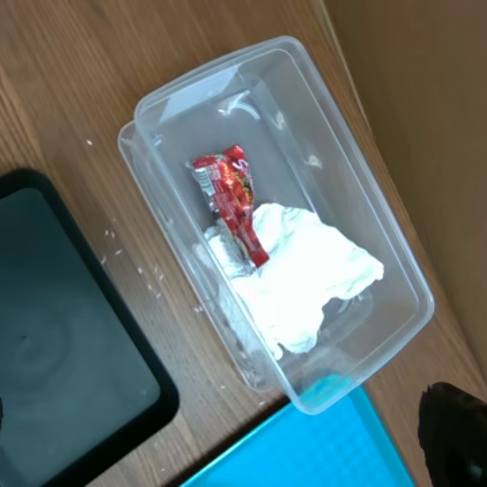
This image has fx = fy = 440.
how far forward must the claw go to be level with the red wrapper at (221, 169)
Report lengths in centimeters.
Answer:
Roughly 38.7 centimeters
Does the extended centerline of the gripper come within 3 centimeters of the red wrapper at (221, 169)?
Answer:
No
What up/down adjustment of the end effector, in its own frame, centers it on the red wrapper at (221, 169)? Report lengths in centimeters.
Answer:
Down: 6.4 centimeters
